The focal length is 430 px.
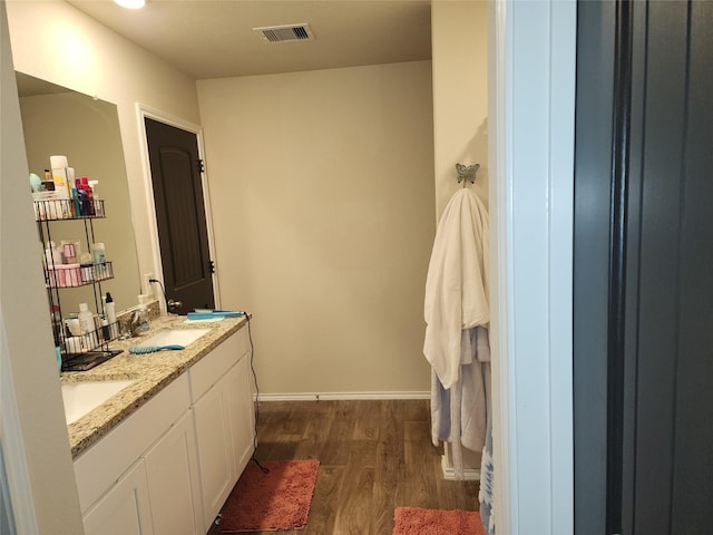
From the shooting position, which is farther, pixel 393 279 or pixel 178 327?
pixel 393 279

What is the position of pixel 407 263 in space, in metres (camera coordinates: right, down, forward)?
(0.39, -0.03, 3.35)

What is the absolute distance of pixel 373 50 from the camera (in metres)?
2.90

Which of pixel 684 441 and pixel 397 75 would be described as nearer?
pixel 684 441

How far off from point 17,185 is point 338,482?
88.4 inches

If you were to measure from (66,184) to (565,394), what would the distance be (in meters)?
2.04

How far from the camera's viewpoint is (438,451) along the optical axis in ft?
8.98

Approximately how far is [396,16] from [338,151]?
1.10 metres

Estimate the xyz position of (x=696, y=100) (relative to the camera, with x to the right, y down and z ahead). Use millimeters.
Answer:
(321, -157, 408)

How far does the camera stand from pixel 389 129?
3244 mm

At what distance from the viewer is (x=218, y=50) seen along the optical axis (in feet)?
9.09

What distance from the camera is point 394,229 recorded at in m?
3.33

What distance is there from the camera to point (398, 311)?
3.40m

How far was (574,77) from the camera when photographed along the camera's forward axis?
0.61m

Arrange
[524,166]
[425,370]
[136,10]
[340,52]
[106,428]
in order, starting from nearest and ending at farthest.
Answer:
[524,166] < [106,428] < [136,10] < [340,52] < [425,370]

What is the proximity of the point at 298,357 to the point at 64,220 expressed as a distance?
2.07 meters

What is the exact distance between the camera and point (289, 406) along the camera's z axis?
352 cm

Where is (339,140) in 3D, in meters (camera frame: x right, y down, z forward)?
(-0.13, -0.97, 3.30)

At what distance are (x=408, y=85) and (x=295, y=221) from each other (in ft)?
4.34

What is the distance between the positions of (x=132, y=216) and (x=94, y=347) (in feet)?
2.53

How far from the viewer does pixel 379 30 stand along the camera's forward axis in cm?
259

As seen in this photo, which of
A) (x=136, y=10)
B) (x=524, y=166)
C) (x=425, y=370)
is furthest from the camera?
(x=425, y=370)
